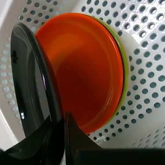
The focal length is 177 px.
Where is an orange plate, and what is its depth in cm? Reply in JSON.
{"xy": [86, 68], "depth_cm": 21.6}
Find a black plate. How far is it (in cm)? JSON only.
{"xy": [29, 82], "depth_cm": 20.3}
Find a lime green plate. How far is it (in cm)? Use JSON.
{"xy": [124, 70], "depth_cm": 18.7}
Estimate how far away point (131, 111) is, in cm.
22.8
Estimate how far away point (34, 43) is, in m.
0.14
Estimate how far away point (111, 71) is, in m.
0.19
